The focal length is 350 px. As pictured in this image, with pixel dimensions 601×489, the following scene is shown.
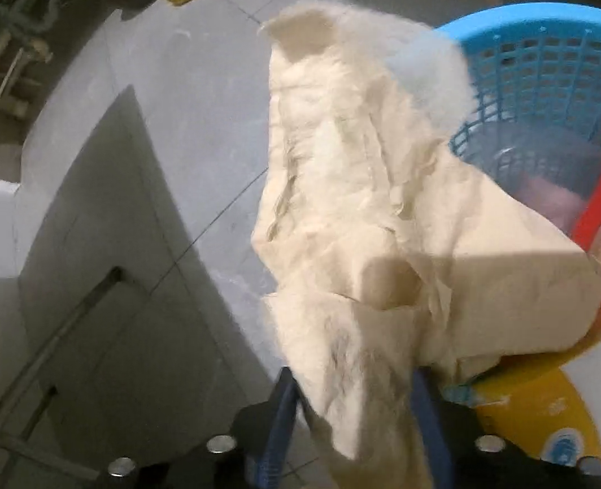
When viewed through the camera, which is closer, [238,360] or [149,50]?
[238,360]

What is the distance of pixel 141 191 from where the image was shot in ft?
1.75

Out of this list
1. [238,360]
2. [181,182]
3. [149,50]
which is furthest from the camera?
[149,50]

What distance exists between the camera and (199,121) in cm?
52.6

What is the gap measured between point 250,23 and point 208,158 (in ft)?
0.97

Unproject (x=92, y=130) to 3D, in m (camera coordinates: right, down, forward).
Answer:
(-0.512, -0.290, 0.701)

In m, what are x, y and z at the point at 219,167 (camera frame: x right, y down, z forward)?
(-0.117, -0.110, 0.477)

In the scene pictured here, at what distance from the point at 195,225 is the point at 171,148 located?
162 millimetres

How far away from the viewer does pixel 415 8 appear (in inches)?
15.93

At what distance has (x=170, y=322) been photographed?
44.9cm

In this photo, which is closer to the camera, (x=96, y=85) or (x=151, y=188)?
(x=151, y=188)

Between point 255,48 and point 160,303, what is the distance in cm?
43.6

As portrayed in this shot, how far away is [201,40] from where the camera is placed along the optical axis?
60.1 cm

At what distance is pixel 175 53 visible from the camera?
628mm

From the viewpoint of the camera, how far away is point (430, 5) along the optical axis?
0.40 meters

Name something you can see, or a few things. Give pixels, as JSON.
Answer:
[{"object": "crumpled beige paper", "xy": [383, 260]}, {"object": "yellow box", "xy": [536, 414]}]

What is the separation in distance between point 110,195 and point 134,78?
1.020 ft

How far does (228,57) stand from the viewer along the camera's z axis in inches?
21.57
